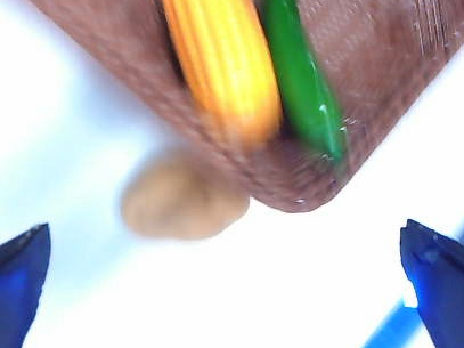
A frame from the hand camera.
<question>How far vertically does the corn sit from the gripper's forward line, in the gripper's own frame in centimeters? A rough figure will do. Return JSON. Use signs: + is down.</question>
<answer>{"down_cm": -2}</answer>
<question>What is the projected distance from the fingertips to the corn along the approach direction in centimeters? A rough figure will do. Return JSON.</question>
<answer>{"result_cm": 17}</answer>
